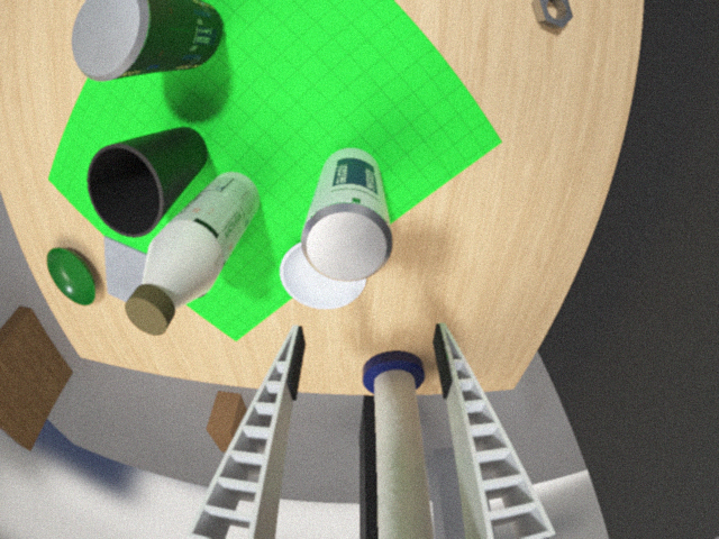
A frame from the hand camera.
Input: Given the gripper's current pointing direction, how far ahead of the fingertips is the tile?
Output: 0.179 metres
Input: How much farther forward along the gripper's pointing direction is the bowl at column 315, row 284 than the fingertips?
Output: 0.183 metres
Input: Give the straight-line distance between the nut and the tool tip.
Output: 0.292 metres
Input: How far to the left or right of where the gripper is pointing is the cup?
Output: Left 0.205 metres
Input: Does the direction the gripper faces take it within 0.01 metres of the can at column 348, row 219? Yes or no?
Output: No
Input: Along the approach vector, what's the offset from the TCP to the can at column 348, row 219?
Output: 0.053 metres
